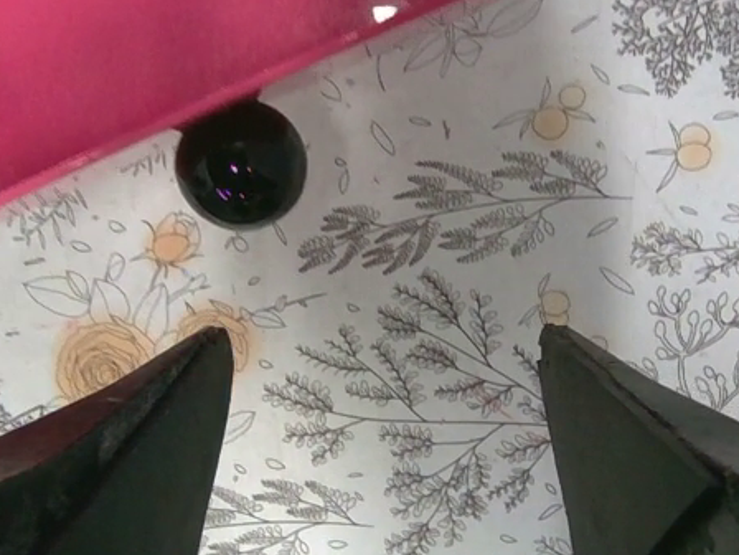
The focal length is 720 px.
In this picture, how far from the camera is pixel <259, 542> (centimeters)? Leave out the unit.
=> 26.4
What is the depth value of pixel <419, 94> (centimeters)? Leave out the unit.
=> 23.6
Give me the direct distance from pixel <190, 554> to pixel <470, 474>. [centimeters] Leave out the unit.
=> 14.5
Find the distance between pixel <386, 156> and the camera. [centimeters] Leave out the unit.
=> 24.0
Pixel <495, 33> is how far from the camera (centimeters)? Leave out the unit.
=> 23.0
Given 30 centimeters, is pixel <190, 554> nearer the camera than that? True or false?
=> true
